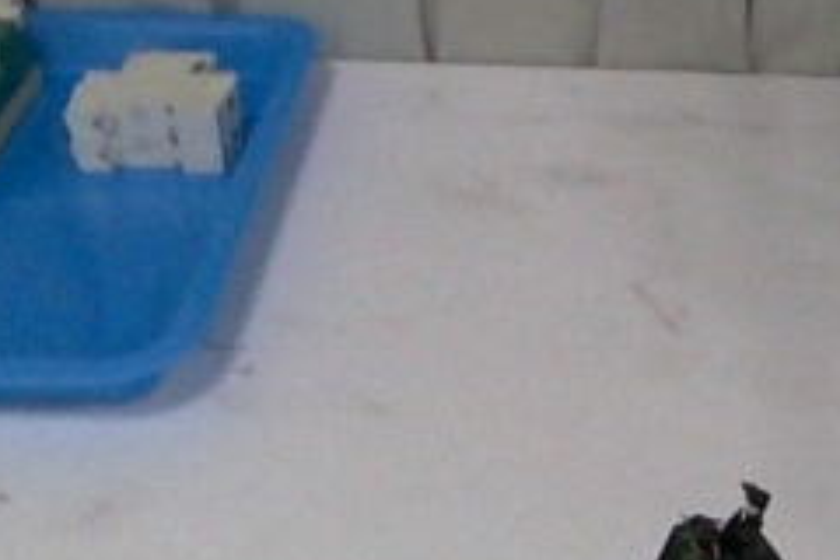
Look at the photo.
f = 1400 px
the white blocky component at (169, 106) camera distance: 66.8 centimetres
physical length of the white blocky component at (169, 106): 8.2 centimetres
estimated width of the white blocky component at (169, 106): 5.7 centimetres
